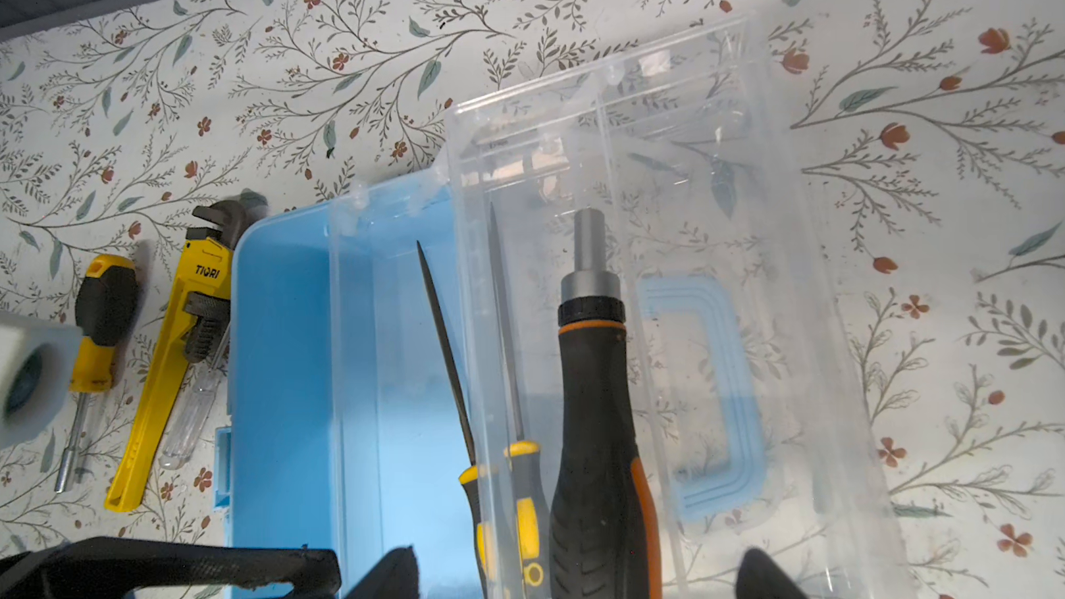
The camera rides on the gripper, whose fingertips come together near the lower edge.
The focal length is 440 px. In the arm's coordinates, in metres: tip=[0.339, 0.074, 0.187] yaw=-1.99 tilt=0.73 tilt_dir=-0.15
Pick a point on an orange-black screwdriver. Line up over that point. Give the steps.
Orange-black screwdriver: pixel (603, 484)
Going straight down, the gripper lands at: (603, 535)
Offset right in the picture ≈ 0.000 m
Offset up in the picture ≈ 0.013 m
Picture right, in the arm's axes = (cos(yaw), sin(yaw)) = (cos(-1.99), sin(-1.99)) = (-0.407, -0.913)
Picture up, in the arm's axes = (-sin(yaw), cos(yaw)) = (0.913, -0.407)
Move = offset right × picture right + offset up × picture up = 0.000 × (-0.407, -0.913) + 0.013 × (0.913, -0.407) = (0.012, -0.005) m
Goal = tip + move = (0.339, 0.074) + (0.012, -0.005) = (0.351, 0.069) m
Length of the move = √(0.012² + (-0.005)²) = 0.013 m
Lined up to begin with (within 0.02 m)? 0.013 < 0.02, so yes
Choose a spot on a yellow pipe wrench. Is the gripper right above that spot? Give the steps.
Yellow pipe wrench: pixel (165, 361)
Going straight down, the gripper lands at: (603, 535)
Offset right in the picture ≈ -0.368 m
Offset up in the picture ≈ 0.081 m
Picture right, in the arm's axes = (cos(yaw), sin(yaw)) = (cos(-1.99), sin(-1.99)) = (-0.407, -0.913)
Picture up, in the arm's axes = (-sin(yaw), cos(yaw)) = (0.913, -0.407)
Move = offset right × picture right + offset up × picture up = -0.368 × (-0.407, -0.913) + 0.081 × (0.913, -0.407) = (0.224, 0.303) m
Goal = tip + move = (0.339, 0.074) + (0.224, 0.303) = (0.563, 0.377) m
Length of the move = √(0.224² + 0.303²) = 0.377 m
Lined up (within 0.02 m)? 0.377 ≥ 0.02, so no
